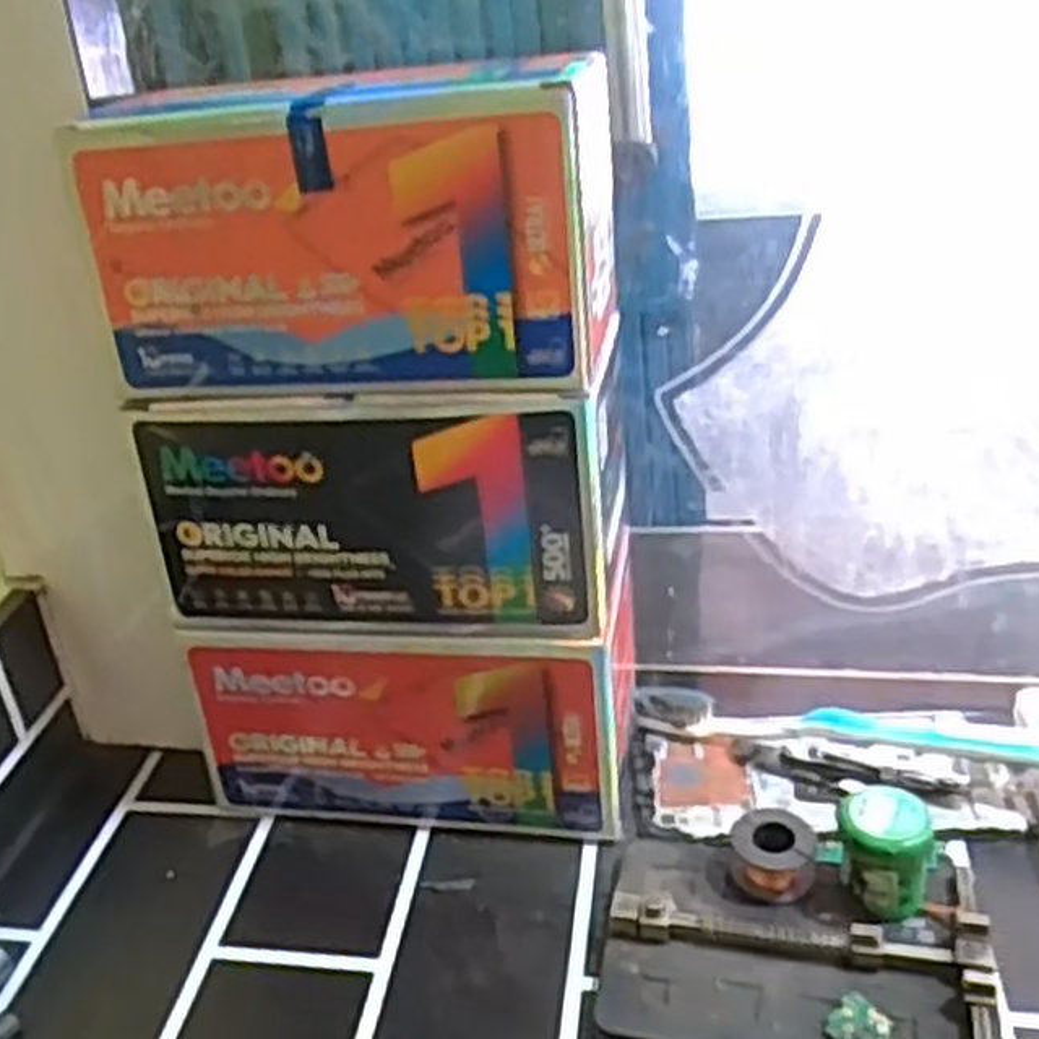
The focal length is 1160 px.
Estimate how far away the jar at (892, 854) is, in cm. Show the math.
Endpoints: (886, 785), (886, 922)
Physical span ≈ 4.9 cm
Span in pixels = 922 - 785 = 137 px
Depth = focal length × physical span / span in pixels = 1160 × 4.9 / 137 = 41.5 cm
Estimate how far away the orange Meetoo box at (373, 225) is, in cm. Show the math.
Endpoints: (88, 242), (612, 211)
Physical span ≈ 18.9 cm
Span in pixels = √((612 - 88)² + (242 - 211)²) = 525 px
Depth = focal length × physical span / span in pixels = 1160 × 18.9 / 525 = 41.8 cm
